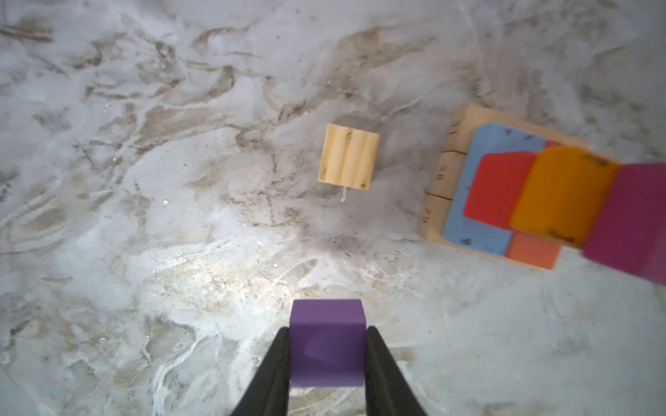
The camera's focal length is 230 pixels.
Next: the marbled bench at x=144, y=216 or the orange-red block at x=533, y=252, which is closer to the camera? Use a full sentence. In the depth comparison of the marbled bench at x=144, y=216 and the orange-red block at x=533, y=252, the closer one is the orange-red block.
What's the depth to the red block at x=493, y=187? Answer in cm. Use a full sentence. From the lens, the red block at x=493, y=187 is about 10.4 cm away.
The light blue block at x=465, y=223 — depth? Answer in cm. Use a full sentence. Relative to the camera, the light blue block at x=465, y=223 sits at a depth of 12.3 cm.
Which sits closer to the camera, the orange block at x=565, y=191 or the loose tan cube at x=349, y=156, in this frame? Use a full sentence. Of the orange block at x=565, y=191 and the loose tan cube at x=349, y=156, the lower depth value goes to the orange block.
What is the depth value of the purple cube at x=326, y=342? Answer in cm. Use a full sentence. The purple cube at x=326, y=342 is at a depth of 8.7 cm.
